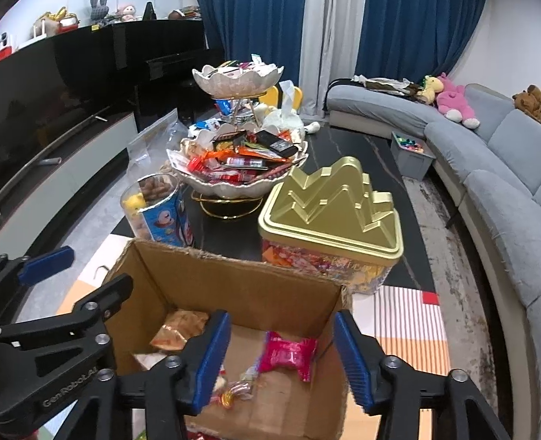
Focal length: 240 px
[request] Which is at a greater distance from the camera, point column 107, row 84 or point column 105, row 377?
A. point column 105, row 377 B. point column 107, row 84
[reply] B. point column 107, row 84
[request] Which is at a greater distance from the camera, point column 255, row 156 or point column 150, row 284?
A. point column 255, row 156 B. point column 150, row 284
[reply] A. point column 255, row 156
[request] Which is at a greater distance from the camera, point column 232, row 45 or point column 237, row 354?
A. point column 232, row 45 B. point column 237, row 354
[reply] A. point column 232, row 45
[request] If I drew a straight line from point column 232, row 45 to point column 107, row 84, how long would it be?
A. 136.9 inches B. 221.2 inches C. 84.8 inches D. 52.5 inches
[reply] D. 52.5 inches
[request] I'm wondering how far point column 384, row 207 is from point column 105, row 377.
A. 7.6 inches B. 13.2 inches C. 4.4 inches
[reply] B. 13.2 inches
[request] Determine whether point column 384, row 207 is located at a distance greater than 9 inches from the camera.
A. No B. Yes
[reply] B. Yes
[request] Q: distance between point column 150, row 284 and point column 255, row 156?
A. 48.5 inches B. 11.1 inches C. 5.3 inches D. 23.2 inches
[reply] B. 11.1 inches
